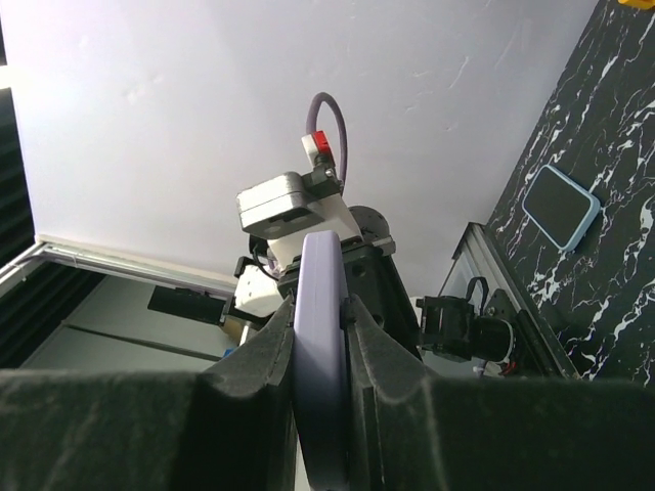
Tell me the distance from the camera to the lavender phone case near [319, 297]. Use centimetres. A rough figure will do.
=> About 12 cm
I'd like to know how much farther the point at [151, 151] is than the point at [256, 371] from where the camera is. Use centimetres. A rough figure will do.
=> About 73 cm
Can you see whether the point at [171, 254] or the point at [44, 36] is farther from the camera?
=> The point at [171, 254]
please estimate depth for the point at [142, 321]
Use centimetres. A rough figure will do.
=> About 344 cm
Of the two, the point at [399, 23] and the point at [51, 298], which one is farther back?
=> The point at [51, 298]
